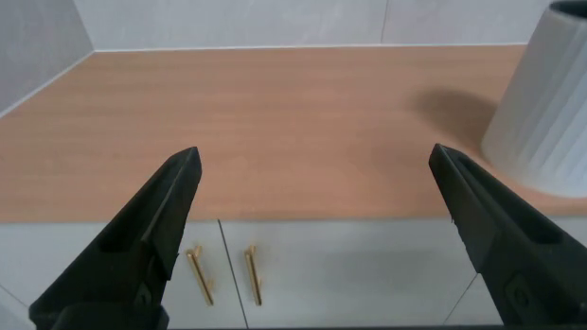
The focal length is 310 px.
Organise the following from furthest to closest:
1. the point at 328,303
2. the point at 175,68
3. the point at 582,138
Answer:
the point at 175,68 > the point at 328,303 > the point at 582,138

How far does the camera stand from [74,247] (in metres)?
0.434

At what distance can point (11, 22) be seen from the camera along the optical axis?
1.960 feet

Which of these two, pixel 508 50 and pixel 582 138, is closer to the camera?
pixel 582 138

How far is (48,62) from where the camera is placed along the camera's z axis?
2.239 ft

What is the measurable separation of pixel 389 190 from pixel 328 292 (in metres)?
0.249

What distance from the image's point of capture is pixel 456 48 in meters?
0.846

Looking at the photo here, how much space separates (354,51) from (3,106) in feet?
2.580

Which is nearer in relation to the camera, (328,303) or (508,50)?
(328,303)

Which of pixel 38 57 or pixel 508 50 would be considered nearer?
pixel 38 57

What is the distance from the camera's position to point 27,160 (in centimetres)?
45.5

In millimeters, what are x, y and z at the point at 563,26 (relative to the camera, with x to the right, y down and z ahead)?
(280, -144, 313)

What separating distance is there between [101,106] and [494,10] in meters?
0.966

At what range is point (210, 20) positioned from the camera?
0.803m

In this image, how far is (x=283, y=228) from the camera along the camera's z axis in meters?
0.405

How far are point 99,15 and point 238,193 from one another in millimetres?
725

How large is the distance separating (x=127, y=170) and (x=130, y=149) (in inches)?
2.08

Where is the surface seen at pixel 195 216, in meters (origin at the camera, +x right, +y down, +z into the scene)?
(-0.119, 0.062, 0.372)

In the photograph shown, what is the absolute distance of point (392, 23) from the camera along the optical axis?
0.817 meters

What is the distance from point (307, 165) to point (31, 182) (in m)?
0.381

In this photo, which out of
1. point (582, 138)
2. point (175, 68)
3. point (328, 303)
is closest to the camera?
point (582, 138)

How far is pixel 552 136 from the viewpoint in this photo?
1.152 ft

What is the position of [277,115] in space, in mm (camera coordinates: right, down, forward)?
(-28, -89, 553)
